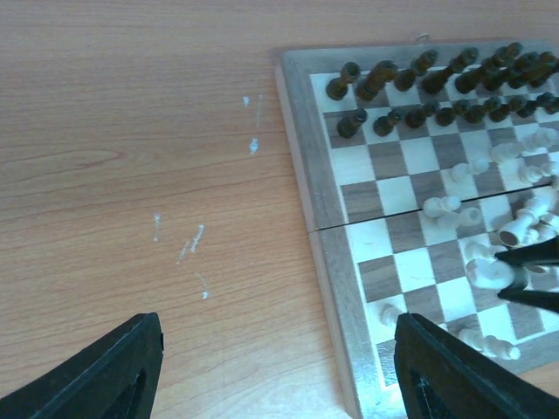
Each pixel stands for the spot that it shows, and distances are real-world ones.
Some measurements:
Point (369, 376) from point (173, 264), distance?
159 mm
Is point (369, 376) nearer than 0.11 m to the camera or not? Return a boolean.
false
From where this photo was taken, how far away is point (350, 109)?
271 mm
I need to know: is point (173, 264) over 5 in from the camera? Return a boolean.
true
